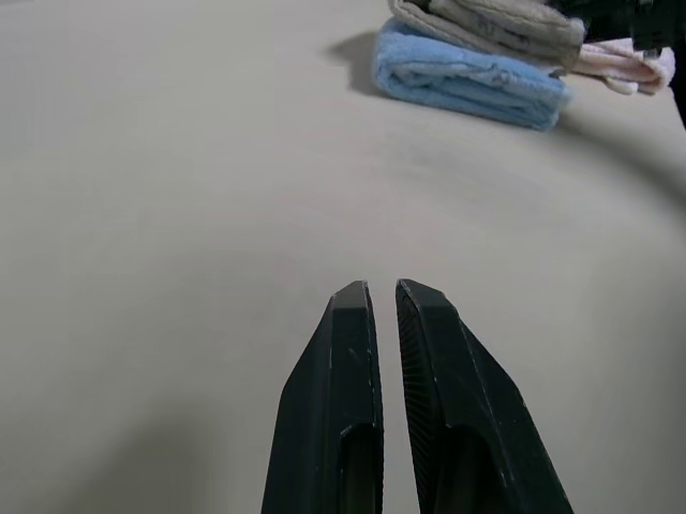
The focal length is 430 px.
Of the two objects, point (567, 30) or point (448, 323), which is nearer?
point (448, 323)

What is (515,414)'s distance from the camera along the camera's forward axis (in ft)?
0.204

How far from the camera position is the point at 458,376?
0.066 m

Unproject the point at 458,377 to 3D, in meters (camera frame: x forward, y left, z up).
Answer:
(0.065, -0.018, -0.018)

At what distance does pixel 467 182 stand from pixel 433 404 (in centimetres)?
23.5

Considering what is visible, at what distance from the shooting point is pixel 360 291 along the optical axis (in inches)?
3.52

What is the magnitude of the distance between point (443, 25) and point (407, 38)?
34mm

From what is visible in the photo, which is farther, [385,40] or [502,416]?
[385,40]

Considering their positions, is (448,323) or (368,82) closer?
(448,323)

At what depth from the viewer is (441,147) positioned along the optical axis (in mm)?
306

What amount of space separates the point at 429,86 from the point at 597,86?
0.286 meters

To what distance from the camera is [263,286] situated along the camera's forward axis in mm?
180

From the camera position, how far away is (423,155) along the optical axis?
0.955 ft

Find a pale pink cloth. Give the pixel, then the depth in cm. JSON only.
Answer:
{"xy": [628, 66], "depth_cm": 49.2}

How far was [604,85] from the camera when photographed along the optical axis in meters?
0.506

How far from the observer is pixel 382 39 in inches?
13.82

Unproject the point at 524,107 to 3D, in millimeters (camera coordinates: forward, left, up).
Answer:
(345, -149, 125)

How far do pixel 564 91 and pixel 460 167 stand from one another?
4.90 inches
